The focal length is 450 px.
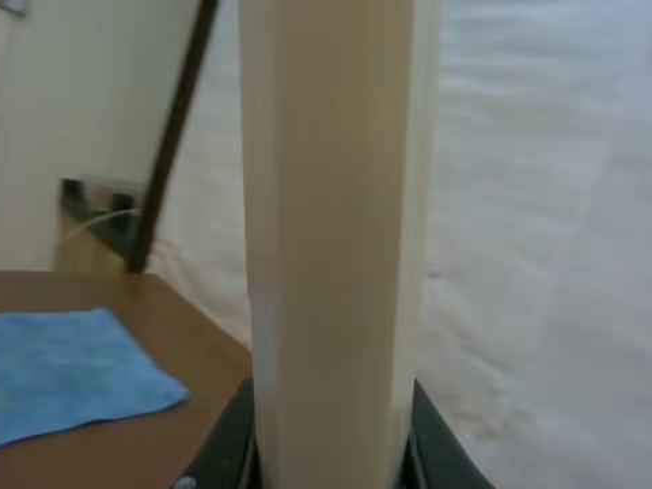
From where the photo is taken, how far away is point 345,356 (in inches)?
2.64

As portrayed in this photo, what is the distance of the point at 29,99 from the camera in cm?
152.0

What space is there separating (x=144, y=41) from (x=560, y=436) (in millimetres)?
1854

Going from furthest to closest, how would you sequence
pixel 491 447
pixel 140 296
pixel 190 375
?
pixel 140 296, pixel 190 375, pixel 491 447

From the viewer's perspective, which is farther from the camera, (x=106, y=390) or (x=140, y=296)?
(x=140, y=296)

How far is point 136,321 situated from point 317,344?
2.690ft

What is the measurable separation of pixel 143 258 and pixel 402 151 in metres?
1.11

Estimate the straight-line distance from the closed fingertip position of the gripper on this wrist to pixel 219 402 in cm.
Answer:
57.8

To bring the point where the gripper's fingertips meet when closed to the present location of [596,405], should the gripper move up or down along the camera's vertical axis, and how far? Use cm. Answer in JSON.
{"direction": "down", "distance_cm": 13.1}

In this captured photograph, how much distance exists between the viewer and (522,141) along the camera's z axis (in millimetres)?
530

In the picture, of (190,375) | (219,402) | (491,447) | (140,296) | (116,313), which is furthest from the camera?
(140,296)

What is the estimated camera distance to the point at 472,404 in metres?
0.52

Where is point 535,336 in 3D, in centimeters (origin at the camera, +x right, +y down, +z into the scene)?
(23.2, 10.1, 48.8)

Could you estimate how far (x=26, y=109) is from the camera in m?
1.52

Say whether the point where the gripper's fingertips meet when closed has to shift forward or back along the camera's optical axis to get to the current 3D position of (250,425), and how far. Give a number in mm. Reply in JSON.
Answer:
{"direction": "back", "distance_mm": 20}

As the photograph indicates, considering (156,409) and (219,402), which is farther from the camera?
(219,402)

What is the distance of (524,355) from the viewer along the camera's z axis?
0.49m

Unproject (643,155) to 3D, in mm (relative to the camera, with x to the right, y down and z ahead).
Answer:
(323, -90, 448)

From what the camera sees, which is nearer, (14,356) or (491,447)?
(491,447)

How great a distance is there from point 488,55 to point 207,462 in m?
0.62

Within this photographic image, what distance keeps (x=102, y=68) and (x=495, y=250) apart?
1.65m

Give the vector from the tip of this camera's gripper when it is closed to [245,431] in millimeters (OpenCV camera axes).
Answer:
(-14, 1, -23)

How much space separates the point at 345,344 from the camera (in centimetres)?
6.7

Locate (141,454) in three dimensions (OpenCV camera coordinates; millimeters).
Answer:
(-201, 230, 484)

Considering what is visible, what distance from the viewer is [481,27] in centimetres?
58.9

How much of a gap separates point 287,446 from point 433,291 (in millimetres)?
525

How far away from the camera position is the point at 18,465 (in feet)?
1.39
